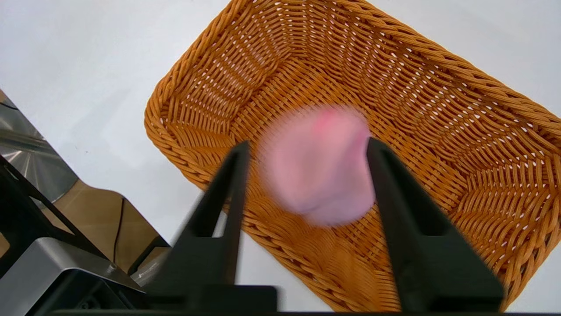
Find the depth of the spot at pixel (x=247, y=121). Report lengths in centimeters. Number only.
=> 29.9
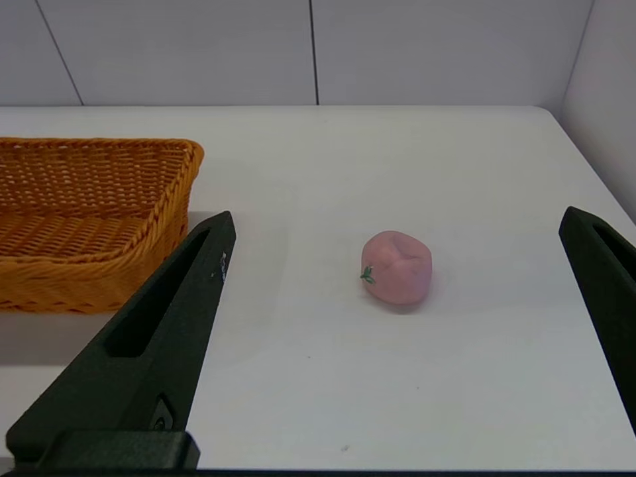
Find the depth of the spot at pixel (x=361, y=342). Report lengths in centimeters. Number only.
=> 30.6
